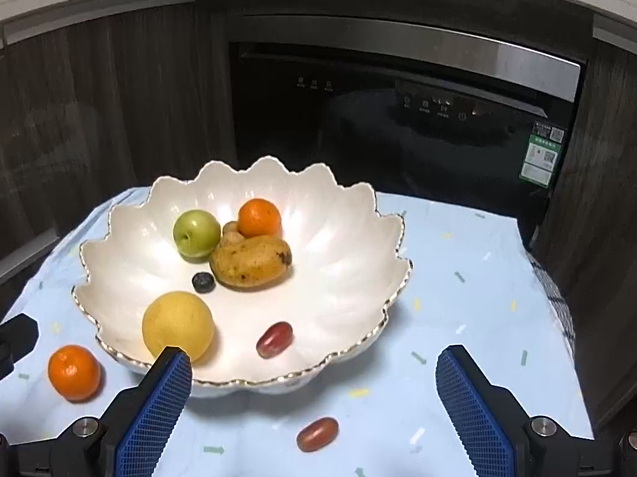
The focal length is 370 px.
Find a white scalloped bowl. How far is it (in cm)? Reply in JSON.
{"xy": [342, 284], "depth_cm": 33.9}
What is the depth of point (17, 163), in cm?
41.6
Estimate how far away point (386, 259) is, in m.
0.310
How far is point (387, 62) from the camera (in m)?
0.478
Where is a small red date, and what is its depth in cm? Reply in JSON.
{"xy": [278, 335], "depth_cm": 27.9}
